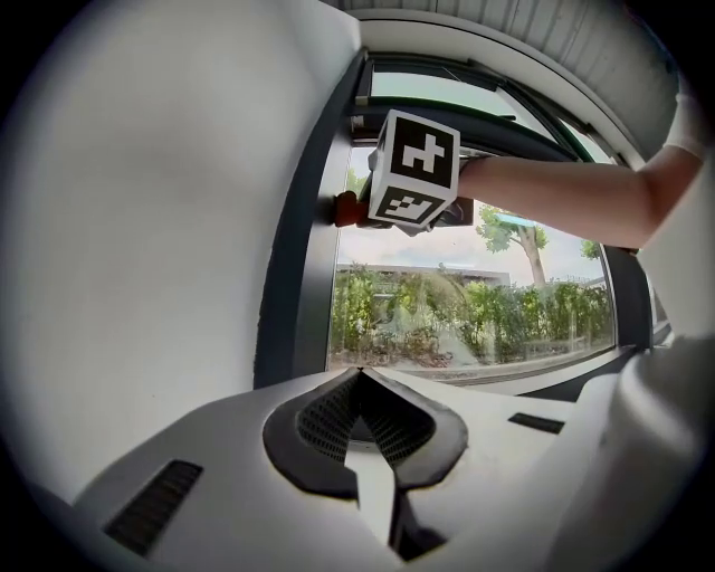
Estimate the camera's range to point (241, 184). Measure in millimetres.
122 millimetres
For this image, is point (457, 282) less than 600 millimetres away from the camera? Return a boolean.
True
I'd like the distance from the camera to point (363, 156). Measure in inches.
15.5 inches
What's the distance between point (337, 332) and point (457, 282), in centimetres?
26.2 centimetres
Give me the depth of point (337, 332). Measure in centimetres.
29.4 centimetres
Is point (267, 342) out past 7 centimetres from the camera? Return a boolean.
True
